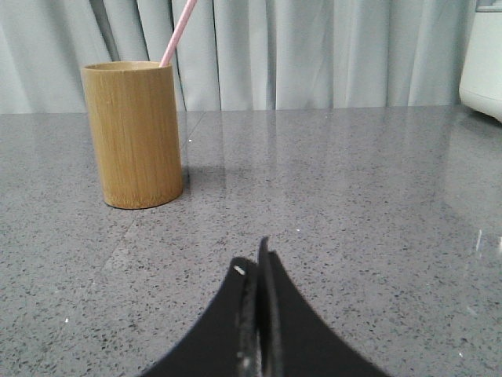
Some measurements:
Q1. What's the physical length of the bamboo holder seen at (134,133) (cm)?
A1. Roughly 14.9 cm at its longest.

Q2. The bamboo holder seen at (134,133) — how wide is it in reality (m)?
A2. I'd estimate 0.078 m.

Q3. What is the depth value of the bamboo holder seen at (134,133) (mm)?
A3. The bamboo holder seen at (134,133) sits about 345 mm away.

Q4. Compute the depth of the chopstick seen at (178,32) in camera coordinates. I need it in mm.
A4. Maybe 367 mm.

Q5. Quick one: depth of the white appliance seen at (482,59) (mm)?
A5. Close to 597 mm.

